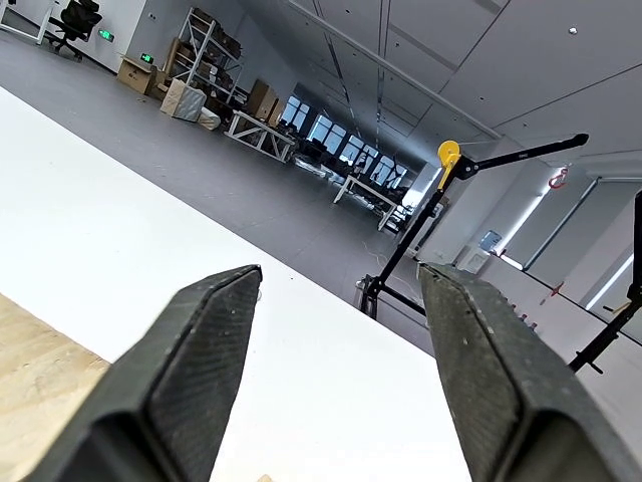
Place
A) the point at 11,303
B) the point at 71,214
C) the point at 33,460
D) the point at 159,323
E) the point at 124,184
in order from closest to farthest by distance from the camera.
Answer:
the point at 159,323 → the point at 33,460 → the point at 11,303 → the point at 71,214 → the point at 124,184

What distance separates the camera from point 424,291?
9.5 centimetres

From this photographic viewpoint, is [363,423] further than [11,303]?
Yes

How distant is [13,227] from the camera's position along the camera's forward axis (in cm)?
24.7

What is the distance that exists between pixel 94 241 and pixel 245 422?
22.2 centimetres

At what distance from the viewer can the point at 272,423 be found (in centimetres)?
21.8

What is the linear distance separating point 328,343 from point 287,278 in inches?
4.96

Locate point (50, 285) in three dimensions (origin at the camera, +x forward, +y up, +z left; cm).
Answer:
(21.9, -2.1, 20.3)

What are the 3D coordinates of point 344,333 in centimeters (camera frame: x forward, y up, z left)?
(38.3, -9.7, -1.7)

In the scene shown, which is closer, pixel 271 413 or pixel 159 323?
pixel 159 323

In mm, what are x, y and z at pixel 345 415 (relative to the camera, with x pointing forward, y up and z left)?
(263, -136, -13)

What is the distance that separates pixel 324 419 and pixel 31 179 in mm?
381

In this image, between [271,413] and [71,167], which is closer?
[271,413]

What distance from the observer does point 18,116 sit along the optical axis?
16.60 inches

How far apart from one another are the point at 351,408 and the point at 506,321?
0.804ft

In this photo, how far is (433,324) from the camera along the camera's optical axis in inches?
3.41

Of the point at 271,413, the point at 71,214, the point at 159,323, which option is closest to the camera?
the point at 159,323

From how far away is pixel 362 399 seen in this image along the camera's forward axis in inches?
11.56

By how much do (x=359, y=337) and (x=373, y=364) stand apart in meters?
0.043

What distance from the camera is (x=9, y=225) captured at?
24.6cm

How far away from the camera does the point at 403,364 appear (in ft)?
1.299

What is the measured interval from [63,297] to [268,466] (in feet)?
0.605

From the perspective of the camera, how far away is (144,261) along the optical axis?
0.300 metres
